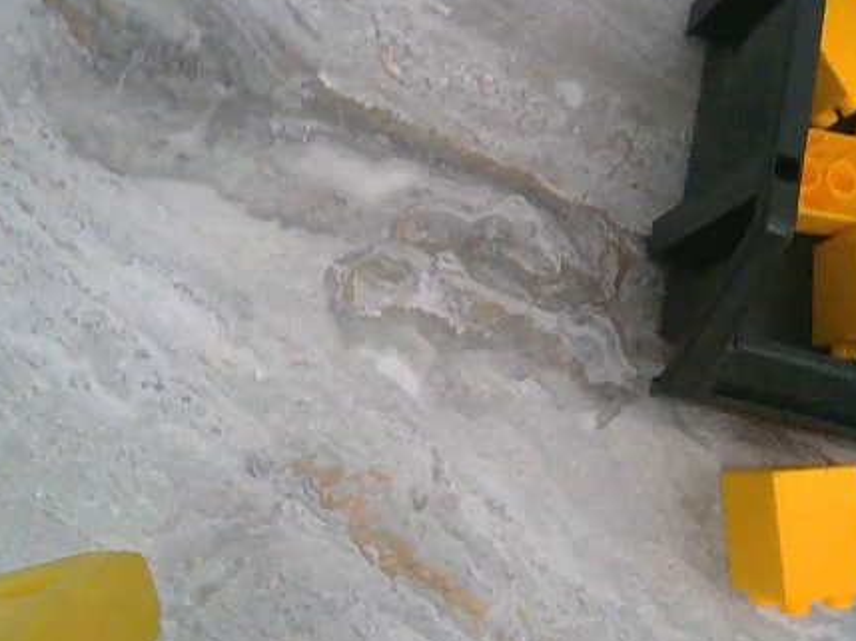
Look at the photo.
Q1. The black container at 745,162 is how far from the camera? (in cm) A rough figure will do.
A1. Around 21 cm

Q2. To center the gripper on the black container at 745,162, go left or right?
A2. Right

